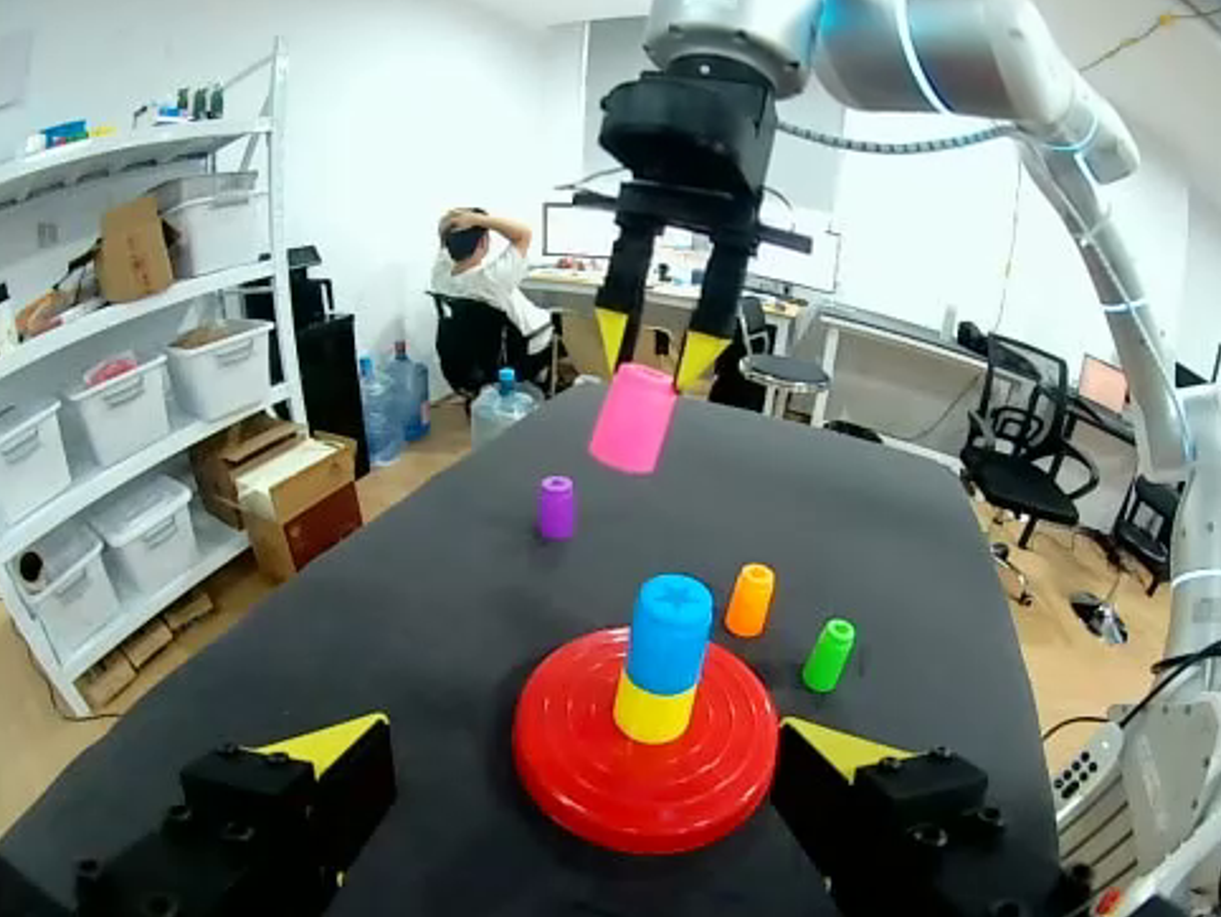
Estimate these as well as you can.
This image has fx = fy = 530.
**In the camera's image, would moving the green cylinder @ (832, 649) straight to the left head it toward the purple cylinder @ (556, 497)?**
Yes

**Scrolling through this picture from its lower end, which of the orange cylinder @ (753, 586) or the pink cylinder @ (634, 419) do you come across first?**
The orange cylinder

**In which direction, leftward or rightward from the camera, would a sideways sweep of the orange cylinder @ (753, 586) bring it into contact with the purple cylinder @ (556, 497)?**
Leftward

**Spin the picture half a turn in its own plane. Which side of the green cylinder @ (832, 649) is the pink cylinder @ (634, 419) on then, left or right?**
Right

